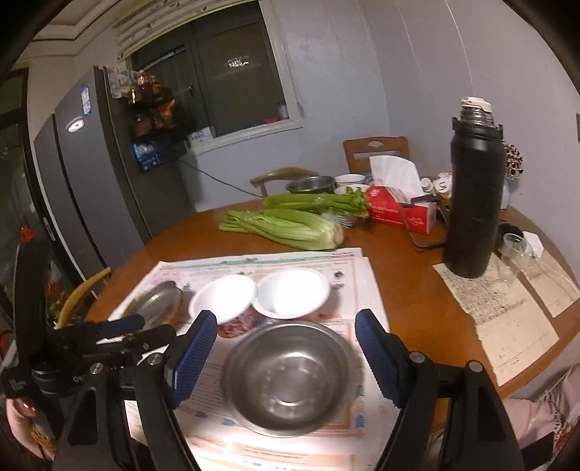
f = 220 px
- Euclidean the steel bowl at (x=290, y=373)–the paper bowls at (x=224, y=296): 0.171 m
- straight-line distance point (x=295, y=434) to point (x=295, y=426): 0.020 m
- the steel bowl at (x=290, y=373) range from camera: 0.249 m
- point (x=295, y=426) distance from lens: 0.172 m
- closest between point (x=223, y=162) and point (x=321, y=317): point (x=321, y=317)
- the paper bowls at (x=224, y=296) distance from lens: 0.356 m
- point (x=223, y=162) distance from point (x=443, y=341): 1.584 m
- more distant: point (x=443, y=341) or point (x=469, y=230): point (x=469, y=230)
